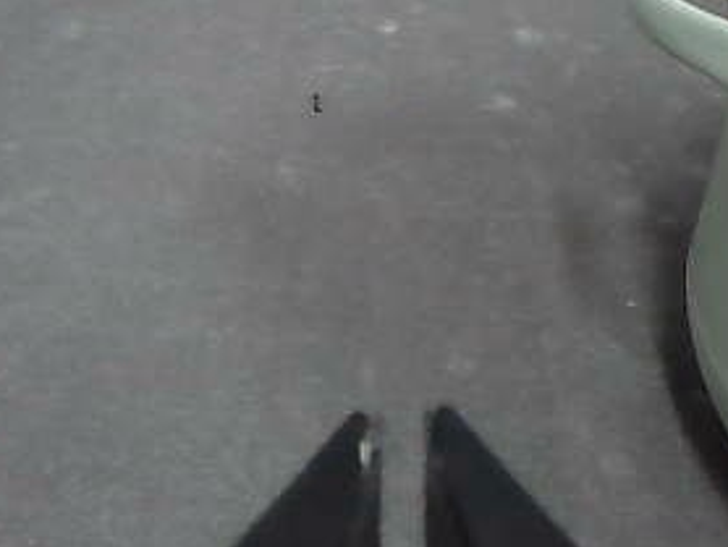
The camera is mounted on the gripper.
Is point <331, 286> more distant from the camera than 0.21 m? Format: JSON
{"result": true}

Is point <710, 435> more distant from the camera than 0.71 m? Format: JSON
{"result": false}

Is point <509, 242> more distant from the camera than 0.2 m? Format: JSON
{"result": true}

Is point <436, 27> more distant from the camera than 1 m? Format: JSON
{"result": false}

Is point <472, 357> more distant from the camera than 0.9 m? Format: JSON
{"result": false}

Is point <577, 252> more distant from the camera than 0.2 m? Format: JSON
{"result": true}

